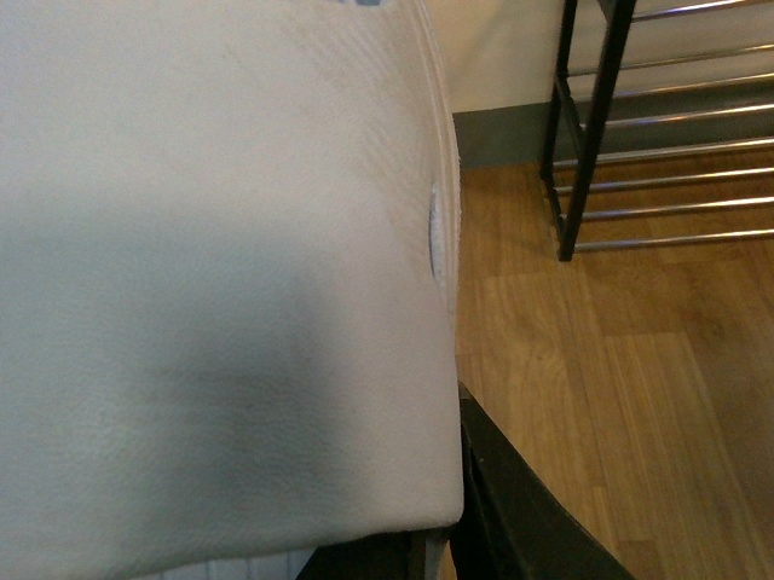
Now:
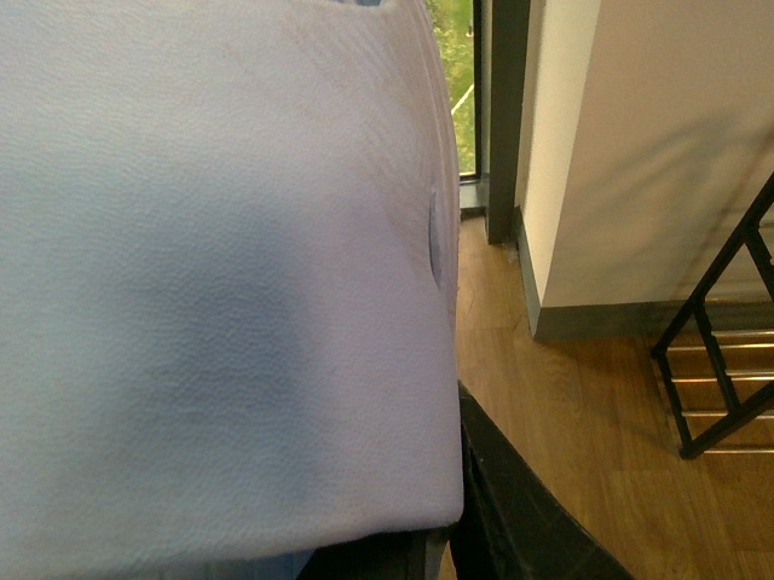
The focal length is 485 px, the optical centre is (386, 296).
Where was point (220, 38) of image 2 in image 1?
moved
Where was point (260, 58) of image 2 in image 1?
moved
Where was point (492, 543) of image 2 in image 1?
on the gripper
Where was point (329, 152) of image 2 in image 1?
moved
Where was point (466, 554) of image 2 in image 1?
on the gripper
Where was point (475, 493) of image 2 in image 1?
on the gripper
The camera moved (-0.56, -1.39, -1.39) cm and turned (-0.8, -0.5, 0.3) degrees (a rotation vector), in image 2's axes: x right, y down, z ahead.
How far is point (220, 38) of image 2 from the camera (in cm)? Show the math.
Same point in image 1: it moved, so can't triangulate
Depth by eye ≈ 6.2 cm
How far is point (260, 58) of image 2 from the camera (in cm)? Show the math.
Same point in image 1: it moved, so can't triangulate
Depth by eye ≈ 6.2 cm
